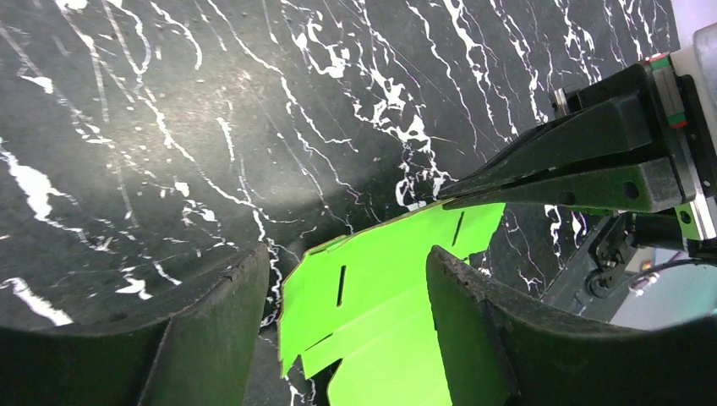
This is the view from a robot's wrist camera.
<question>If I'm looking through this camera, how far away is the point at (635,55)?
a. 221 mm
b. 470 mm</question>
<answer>b.</answer>
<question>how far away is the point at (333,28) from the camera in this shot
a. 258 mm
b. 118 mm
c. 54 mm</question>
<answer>a.</answer>
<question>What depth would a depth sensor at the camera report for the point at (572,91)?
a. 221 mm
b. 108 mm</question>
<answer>a.</answer>
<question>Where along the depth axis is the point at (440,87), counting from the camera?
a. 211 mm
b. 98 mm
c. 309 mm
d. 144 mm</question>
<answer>c.</answer>
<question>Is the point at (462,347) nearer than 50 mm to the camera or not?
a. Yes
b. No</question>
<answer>b.</answer>
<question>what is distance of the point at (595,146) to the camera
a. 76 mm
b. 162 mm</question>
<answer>b.</answer>
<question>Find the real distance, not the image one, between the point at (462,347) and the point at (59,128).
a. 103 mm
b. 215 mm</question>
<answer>b.</answer>
